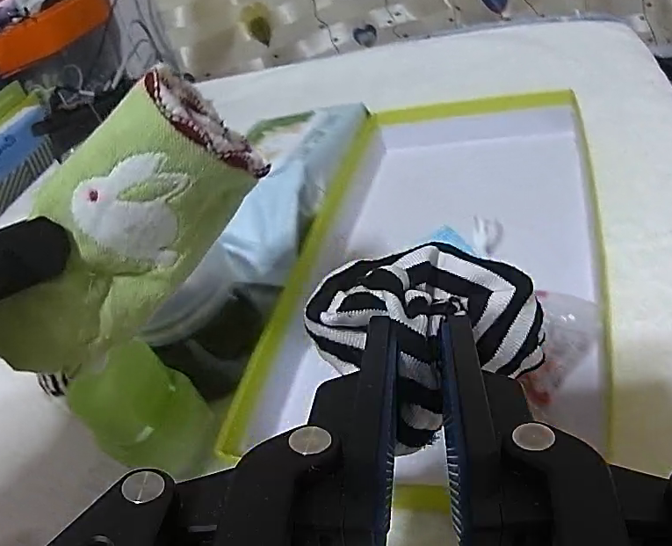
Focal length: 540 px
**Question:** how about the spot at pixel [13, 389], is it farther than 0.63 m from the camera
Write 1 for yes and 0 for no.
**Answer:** 0

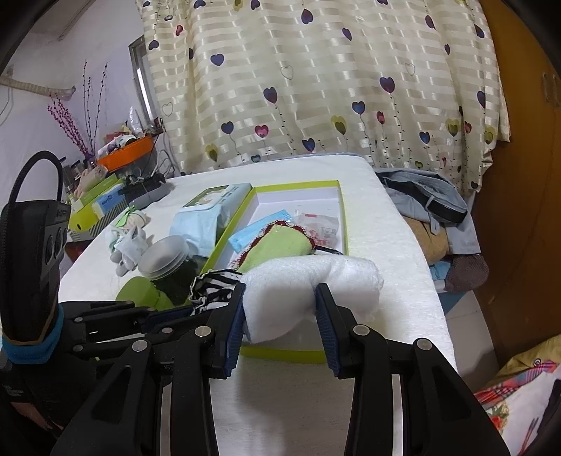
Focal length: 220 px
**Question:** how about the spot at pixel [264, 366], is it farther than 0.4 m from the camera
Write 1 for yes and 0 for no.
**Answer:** 0

